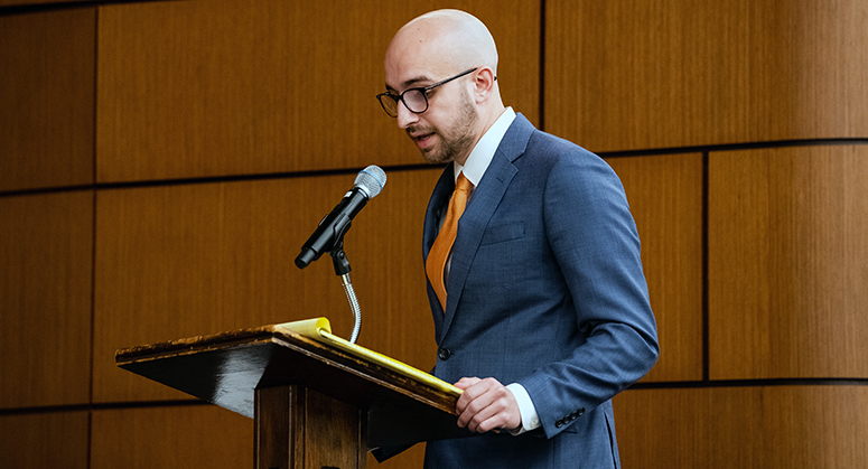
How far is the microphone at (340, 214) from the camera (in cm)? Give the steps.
Opposite edges: (368, 165), (314, 261)
Actual size across the line of sight ≈ 13.6 cm
Size in the image = √((368 − 314)² + (261 − 165)²) = 110 px
Focal length ≈ 4030 px
Distance = focal length × actual size / size in the image = 4030 × 13.6 / 110 = 498.3 cm
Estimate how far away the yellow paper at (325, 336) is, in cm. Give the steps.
Opposite edges: (286, 322), (462, 393)
Actual size across the line of sight ≈ 22.1 cm
Size in the image = √((462 − 286)² + (393 − 322)²) = 190 px
Distance = focal length × actual size / size in the image = 4030 × 22.1 / 190 = 468.8 cm
